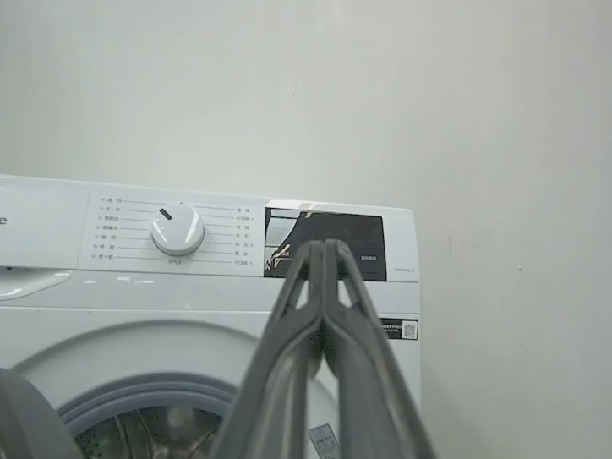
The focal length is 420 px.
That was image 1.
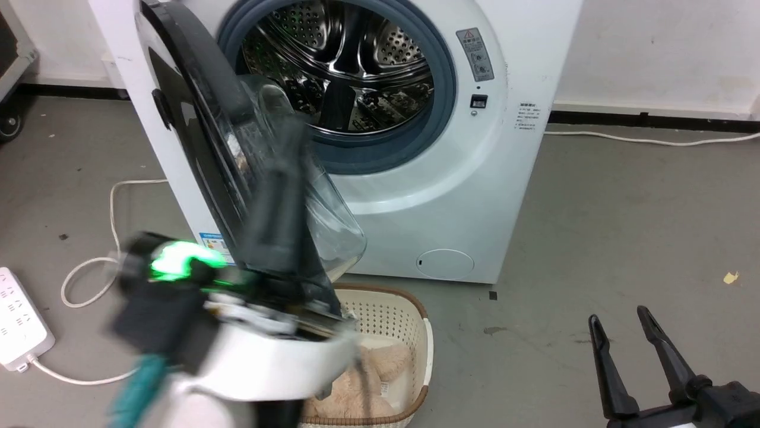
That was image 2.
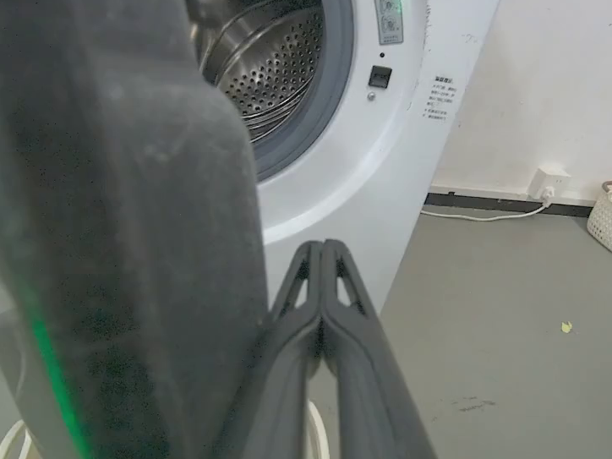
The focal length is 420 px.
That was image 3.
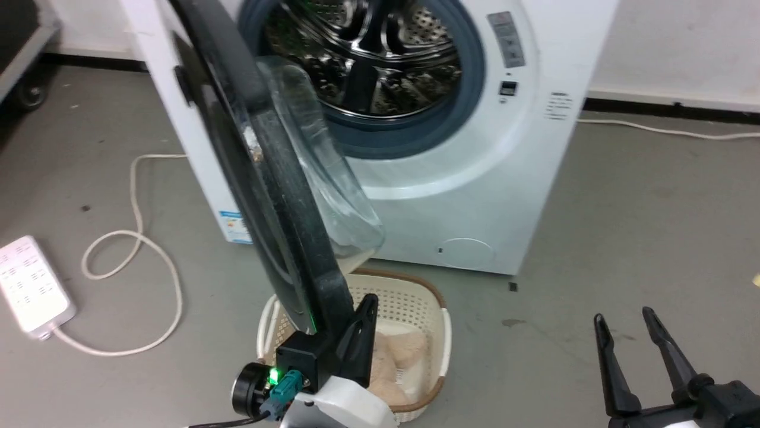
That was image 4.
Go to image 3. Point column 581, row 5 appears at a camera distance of 90.4 cm.
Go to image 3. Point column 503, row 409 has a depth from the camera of 68.9 cm.
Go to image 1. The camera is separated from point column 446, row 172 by 112.1 cm.
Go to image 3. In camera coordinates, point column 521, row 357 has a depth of 78.8 cm.
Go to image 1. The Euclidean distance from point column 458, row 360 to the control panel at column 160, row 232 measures 91.7 cm.
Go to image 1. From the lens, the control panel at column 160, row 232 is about 46.4 cm away.
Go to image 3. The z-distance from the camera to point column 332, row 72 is 43.7 cm.
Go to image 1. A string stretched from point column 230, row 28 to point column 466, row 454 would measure 129.4 cm.
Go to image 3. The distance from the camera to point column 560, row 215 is 127.9 cm.
